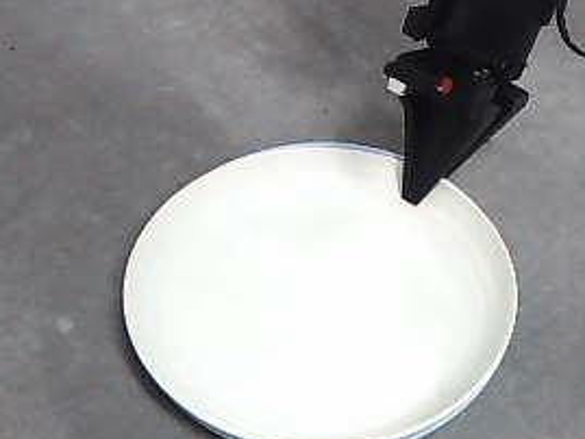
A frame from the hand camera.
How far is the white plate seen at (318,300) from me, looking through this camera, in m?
0.541 meters.
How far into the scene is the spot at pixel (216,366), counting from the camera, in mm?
514 millimeters.
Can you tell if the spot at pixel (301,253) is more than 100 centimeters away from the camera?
No.
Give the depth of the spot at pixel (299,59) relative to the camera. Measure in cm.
68.5 centimeters.
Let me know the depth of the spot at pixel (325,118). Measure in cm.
64.7 centimeters.
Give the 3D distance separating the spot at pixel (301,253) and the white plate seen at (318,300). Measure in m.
0.033 meters.
